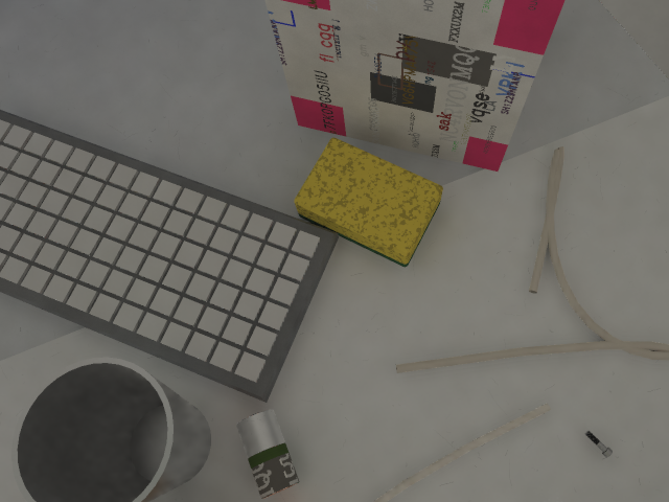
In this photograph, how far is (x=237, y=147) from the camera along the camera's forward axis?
492 mm

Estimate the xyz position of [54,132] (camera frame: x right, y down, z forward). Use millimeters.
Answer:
(-220, -94, 493)

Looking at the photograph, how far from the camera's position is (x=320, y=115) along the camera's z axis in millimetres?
467

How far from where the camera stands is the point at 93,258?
45.5cm

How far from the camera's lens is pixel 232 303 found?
432mm

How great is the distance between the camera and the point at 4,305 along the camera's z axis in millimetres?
465

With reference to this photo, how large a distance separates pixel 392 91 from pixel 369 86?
0.016 m

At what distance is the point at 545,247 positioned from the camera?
0.438 m

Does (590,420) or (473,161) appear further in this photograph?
(473,161)

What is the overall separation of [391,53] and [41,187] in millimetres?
286

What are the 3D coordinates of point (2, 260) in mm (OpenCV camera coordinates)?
(-241, 7, 457)

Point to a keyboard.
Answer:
(129, 250)

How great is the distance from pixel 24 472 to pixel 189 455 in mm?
83

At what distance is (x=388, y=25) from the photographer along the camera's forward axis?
34.6 cm

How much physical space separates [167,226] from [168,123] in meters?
0.099

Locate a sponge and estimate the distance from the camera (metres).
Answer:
[369,201], 0.436 metres

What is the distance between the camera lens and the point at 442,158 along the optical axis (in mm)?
472

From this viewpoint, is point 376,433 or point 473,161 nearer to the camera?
point 376,433

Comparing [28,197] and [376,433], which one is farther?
[28,197]

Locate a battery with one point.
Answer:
(267, 453)
